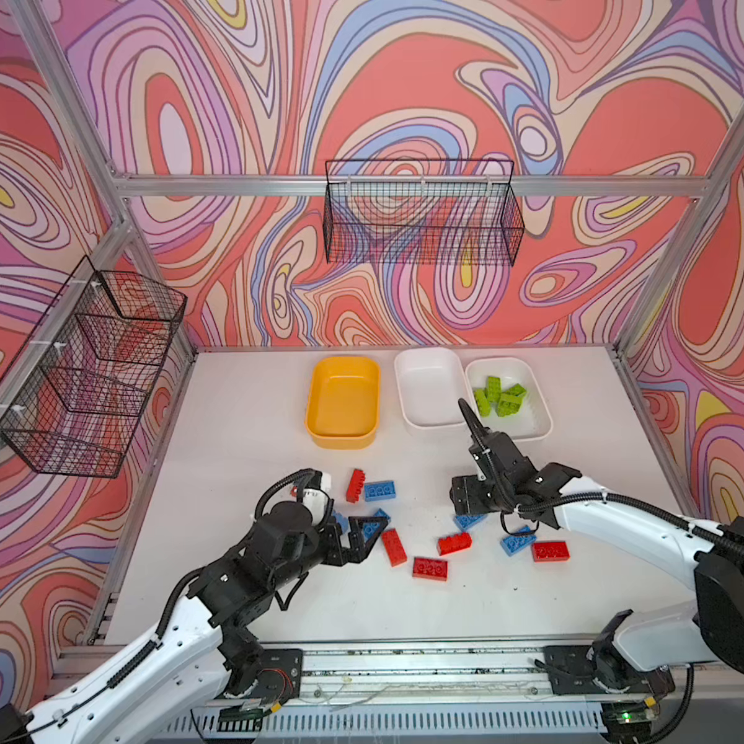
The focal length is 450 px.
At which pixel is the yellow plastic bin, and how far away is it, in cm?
(343, 410), 109.5 cm
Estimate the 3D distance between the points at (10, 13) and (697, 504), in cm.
153.5
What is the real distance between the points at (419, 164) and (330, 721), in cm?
101.8
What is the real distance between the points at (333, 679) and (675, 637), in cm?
51.1
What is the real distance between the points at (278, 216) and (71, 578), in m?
0.814
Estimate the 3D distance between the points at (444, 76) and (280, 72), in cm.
29.3
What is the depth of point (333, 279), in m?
1.133
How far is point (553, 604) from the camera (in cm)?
82.8
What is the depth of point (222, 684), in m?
0.617
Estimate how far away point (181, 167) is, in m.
0.919
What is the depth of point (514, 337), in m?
1.268
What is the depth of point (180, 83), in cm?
81.3
